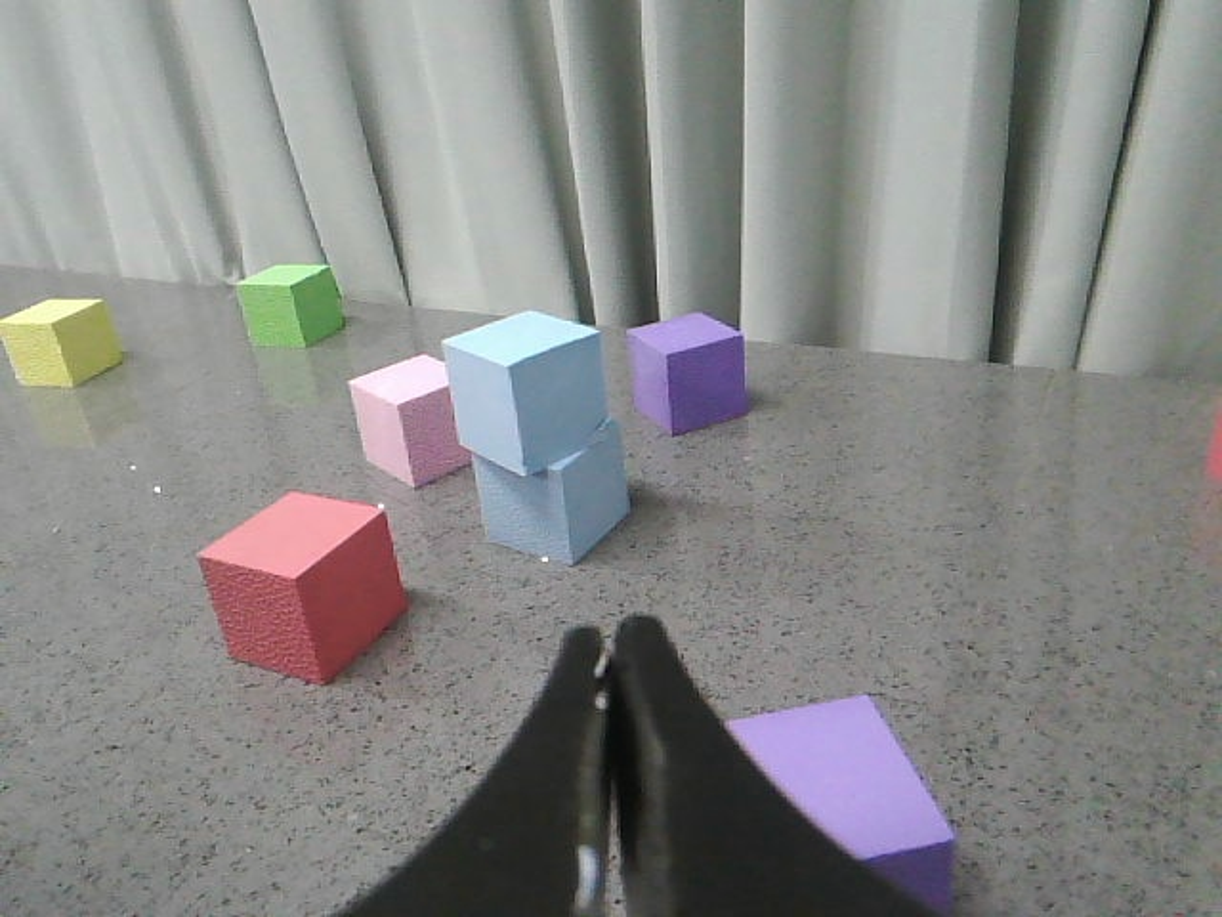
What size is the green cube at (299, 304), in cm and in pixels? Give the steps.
Actual size: about 8.6 cm
Opposite edges: (243, 313), (339, 298)
Apparent size = sqrt((339 - 243)^2 + (313 - 298)^2) = 97 px
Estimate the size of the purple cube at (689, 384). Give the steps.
Actual size: about 8.1 cm
Opposite edges: (682, 317), (695, 428)
Apparent size = sqrt((695 - 682)^2 + (428 - 317)^2) = 112 px
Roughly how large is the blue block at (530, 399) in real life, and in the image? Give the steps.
Actual size: about 8.7 cm
Opposite edges: (517, 315), (542, 470)
Apparent size = sqrt((542 - 517)^2 + (470 - 315)^2) = 157 px
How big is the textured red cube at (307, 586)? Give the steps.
Actual size: about 9.0 cm
Opposite edges: (279, 501), (337, 673)
Apparent size = sqrt((337 - 279)^2 + (673 - 501)^2) = 182 px
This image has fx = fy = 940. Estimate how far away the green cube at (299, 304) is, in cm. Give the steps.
Depth = focal length * actual size / apparent size = 940 * 8.6 / 97 = 83.3 cm
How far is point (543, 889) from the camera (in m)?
0.06
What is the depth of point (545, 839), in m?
0.07
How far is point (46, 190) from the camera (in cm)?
116.2
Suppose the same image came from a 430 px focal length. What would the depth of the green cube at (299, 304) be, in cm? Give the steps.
Depth = focal length * actual size / apparent size = 430 * 8.6 / 97 = 38.1 cm
